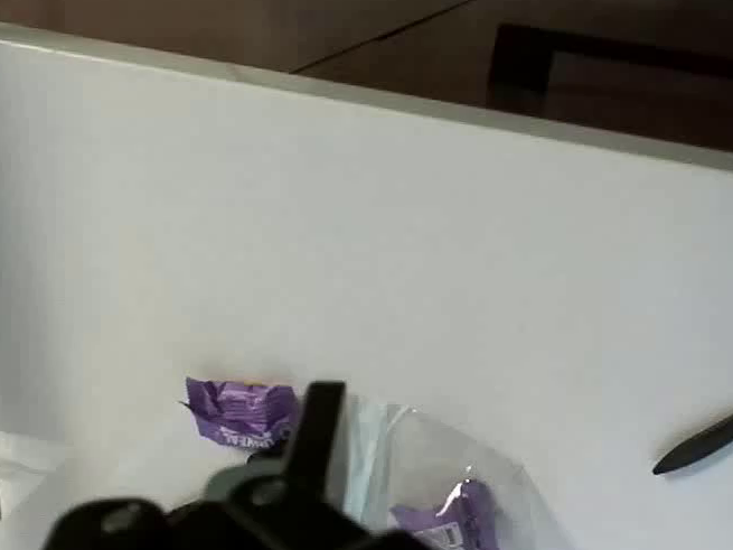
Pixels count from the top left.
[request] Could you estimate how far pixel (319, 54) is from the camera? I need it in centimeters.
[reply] About 117.0 cm
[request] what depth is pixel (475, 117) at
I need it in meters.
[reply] About 0.389 m
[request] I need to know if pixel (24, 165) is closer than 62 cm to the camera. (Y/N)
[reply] Y
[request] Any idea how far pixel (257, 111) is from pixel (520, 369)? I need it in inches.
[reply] About 7.3 in
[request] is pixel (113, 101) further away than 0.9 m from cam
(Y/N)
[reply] N
